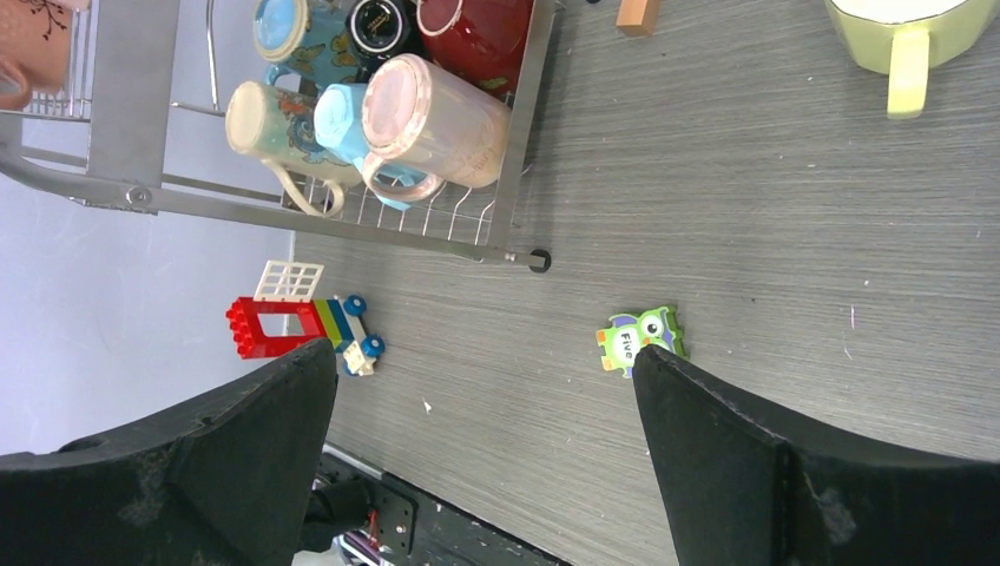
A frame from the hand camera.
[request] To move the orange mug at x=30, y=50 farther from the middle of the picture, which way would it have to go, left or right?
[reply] left
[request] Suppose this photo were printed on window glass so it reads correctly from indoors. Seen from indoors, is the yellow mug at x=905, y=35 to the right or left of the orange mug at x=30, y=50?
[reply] right
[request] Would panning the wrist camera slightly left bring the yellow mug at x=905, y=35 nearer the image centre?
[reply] no
